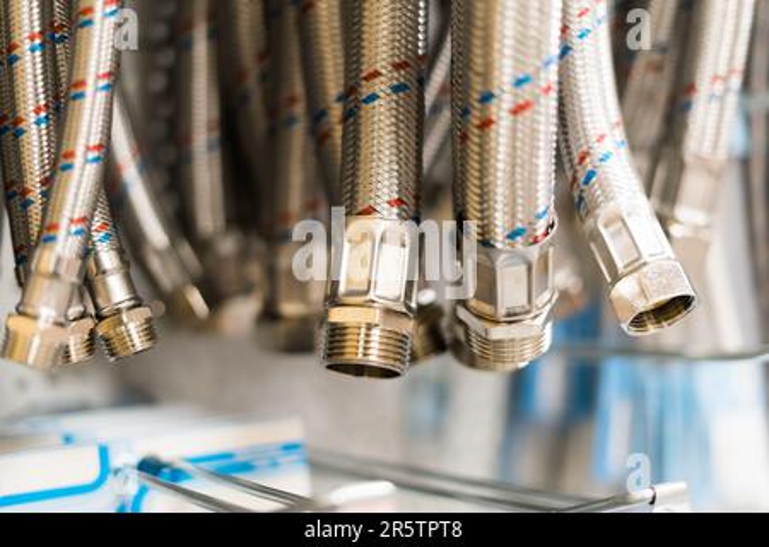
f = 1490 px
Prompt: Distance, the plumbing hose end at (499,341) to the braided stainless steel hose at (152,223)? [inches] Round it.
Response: 7

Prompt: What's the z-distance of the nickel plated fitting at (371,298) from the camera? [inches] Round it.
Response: 19

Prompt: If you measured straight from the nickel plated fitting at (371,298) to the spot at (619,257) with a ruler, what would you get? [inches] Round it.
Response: 3

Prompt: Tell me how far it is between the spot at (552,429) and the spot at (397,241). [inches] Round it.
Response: 11

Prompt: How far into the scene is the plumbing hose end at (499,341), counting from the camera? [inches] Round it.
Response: 20

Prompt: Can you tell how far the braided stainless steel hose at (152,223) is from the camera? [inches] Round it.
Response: 24

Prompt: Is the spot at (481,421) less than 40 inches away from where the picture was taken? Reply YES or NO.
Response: YES

